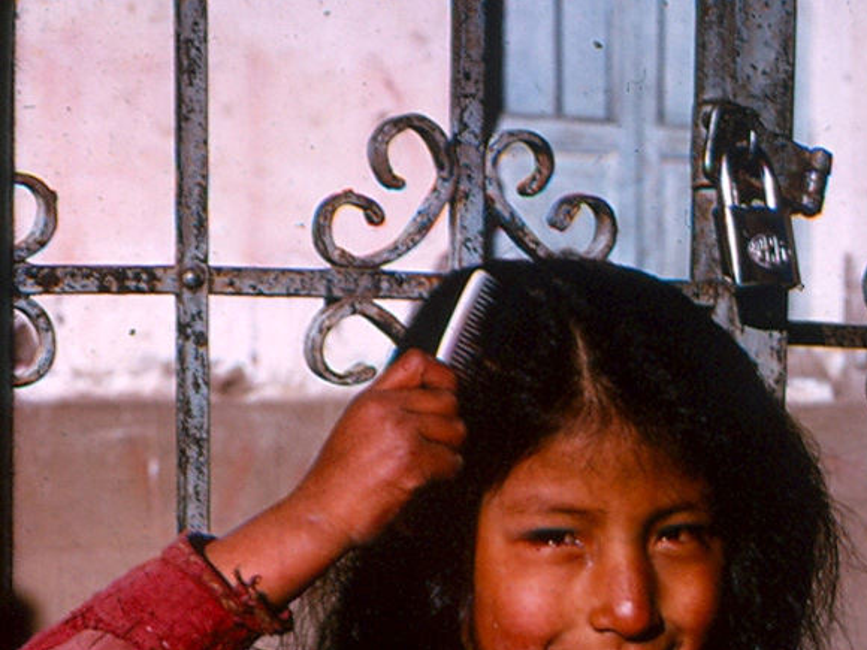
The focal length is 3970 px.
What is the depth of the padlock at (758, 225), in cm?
176.2
